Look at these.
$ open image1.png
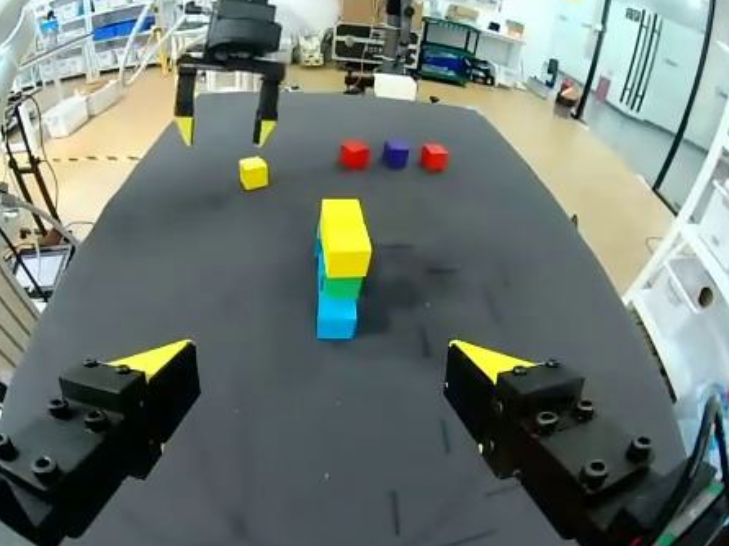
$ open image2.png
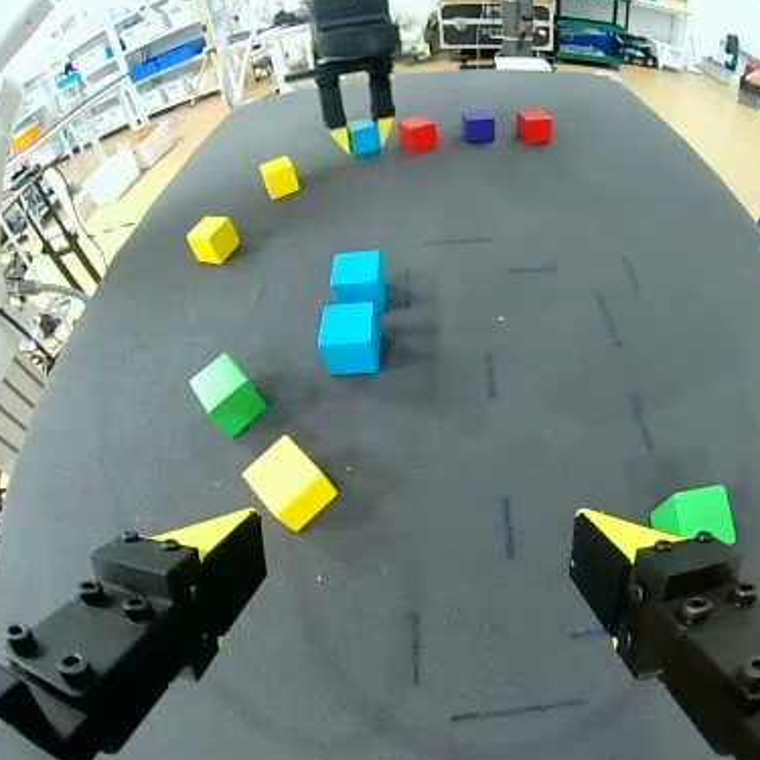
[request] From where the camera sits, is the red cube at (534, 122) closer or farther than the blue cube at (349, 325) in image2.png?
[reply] Farther.
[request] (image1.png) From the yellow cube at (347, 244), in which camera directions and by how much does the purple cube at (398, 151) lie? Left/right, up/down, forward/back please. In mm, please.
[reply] Right: 86 mm, up: 125 mm, forward: 258 mm.
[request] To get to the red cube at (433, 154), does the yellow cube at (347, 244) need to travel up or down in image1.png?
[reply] Up.
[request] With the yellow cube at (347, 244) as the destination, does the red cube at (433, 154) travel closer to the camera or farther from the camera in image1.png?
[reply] Closer.
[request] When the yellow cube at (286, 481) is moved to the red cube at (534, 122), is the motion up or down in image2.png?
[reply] Up.
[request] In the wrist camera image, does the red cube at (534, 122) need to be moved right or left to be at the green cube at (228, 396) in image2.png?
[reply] Left.
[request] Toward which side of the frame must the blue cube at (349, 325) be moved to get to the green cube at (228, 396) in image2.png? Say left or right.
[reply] Left.
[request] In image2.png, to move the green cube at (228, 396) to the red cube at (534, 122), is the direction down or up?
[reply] Up.
